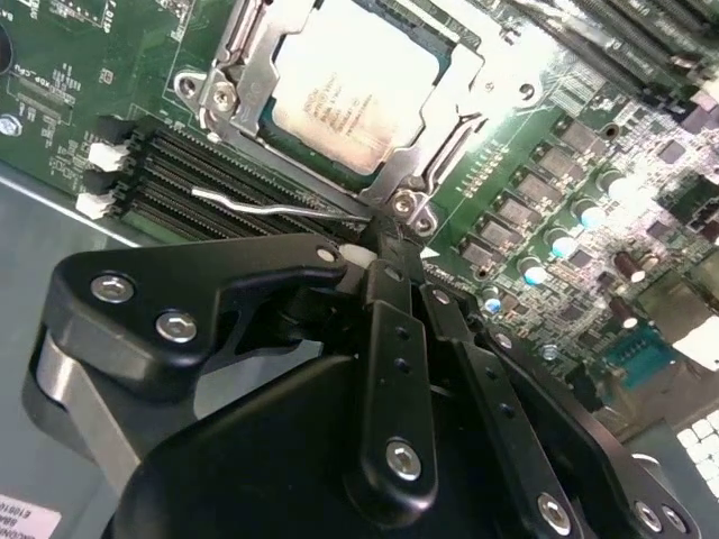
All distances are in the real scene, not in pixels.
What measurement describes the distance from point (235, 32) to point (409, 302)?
95 millimetres

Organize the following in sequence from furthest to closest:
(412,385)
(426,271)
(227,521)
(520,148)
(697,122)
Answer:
(426,271), (520,148), (697,122), (412,385), (227,521)

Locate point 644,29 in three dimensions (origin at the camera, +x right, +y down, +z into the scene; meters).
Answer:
(0.082, -0.068, 0.126)

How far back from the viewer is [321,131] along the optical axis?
144mm

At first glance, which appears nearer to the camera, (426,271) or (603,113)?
(603,113)

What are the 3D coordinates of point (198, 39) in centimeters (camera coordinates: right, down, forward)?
(-5.0, -7.1, 13.8)

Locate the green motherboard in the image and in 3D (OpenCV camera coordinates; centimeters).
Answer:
[67, 57], at (-9.5, -6.9, 14.4)

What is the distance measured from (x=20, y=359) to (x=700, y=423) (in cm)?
32.2

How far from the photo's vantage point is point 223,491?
5.4 centimetres

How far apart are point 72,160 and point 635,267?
20.9cm

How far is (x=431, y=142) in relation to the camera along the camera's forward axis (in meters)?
0.145

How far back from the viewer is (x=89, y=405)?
0.066m

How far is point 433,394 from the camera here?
0.298 ft

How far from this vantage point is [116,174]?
0.493 feet

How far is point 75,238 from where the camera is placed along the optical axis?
17.1cm

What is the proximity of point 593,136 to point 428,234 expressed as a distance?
0.062 m

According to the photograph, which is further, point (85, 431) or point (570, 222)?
point (570, 222)

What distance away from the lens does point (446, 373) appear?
9.7cm
